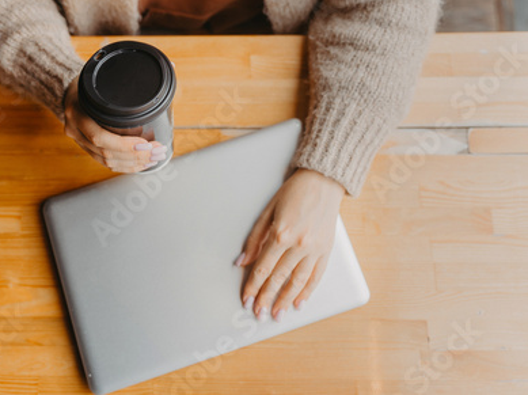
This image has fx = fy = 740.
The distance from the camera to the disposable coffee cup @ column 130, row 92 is 0.697 m.
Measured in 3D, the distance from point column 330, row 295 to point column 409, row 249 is 0.115 m.
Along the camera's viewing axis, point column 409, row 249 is 0.885 m out.
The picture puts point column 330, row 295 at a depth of 0.859 m.
